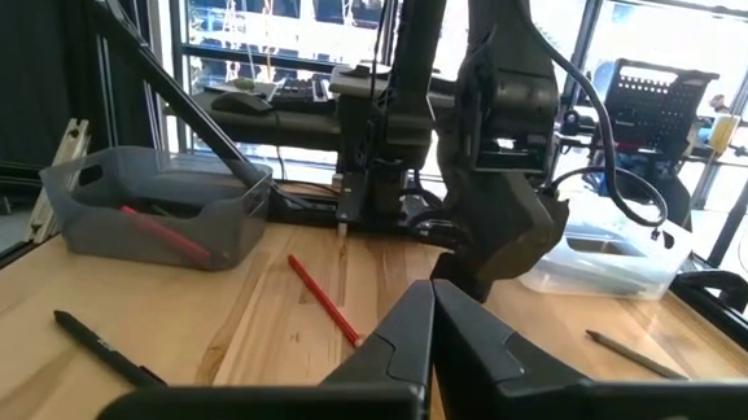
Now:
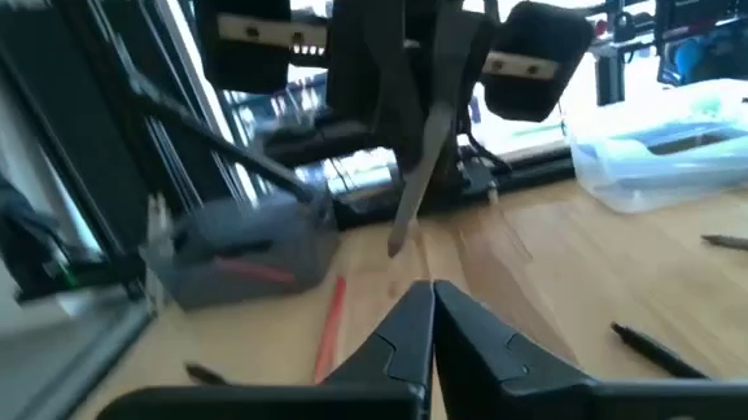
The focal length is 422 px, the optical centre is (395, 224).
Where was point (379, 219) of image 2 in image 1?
[308, 221]
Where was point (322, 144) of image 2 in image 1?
[271, 127]
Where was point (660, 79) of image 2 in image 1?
[584, 178]
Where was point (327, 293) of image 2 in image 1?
[238, 280]
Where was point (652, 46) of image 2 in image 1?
[587, 147]
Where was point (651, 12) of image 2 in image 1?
[595, 119]
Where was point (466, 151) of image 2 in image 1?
[410, 185]
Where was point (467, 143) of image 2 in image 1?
[412, 178]
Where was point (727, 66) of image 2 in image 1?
[637, 187]
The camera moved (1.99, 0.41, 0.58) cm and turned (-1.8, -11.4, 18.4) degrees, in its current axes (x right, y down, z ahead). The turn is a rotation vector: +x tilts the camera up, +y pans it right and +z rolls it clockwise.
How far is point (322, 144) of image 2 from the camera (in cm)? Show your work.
Match in image 1: (271, 127)
Lens distortion: small
Corrected for the turn = (271, 127) rotated by (1.8, 11.4, -18.4) degrees = (331, 147)
Parallax in x = 331 - 322 = 9 px, too small to triangulate
Depth ≈ 88.8 cm
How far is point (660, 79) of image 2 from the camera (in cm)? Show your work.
Match in image 1: (584, 178)
Lens distortion: small
Corrected for the turn = (584, 178) rotated by (1.8, 11.4, -18.4) degrees = (666, 80)
Parallax in x = 666 - 660 = 6 px, too small to triangulate
Depth ≈ 299.5 cm
